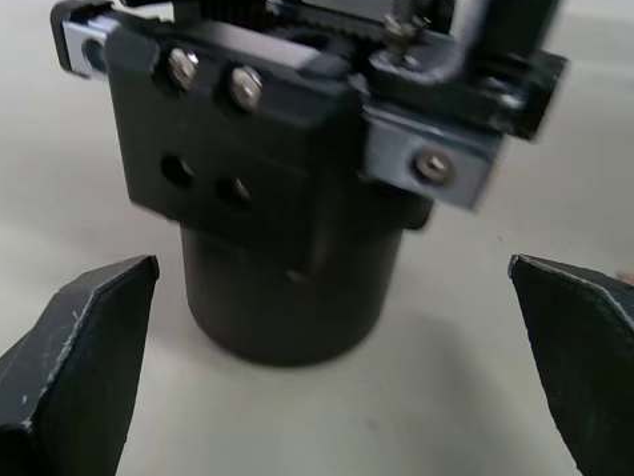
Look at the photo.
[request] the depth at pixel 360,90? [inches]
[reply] 2.8 in
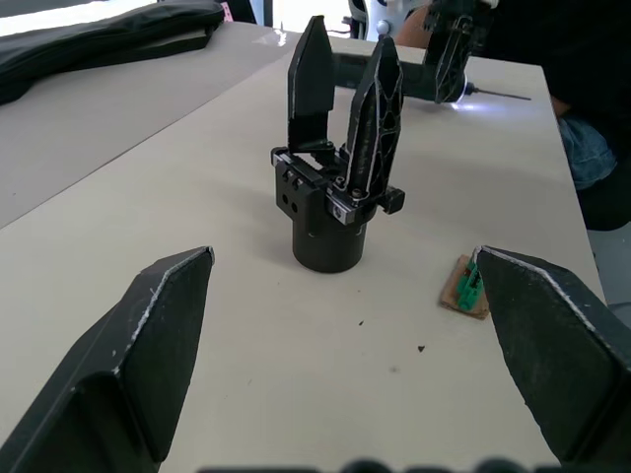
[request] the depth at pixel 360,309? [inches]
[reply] 8.9 in
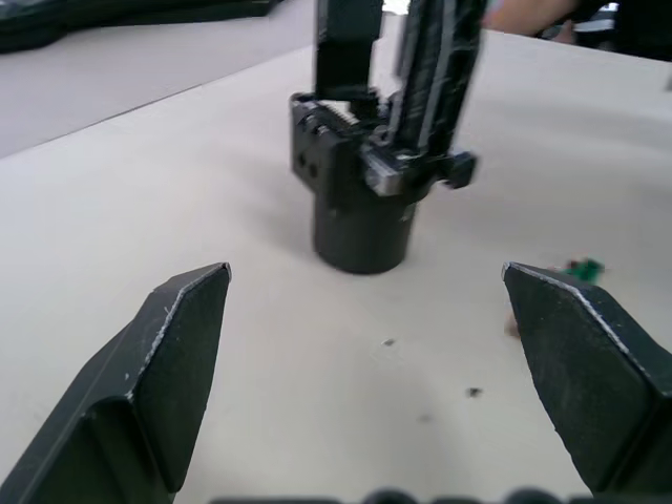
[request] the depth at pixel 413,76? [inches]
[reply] 5.3 in
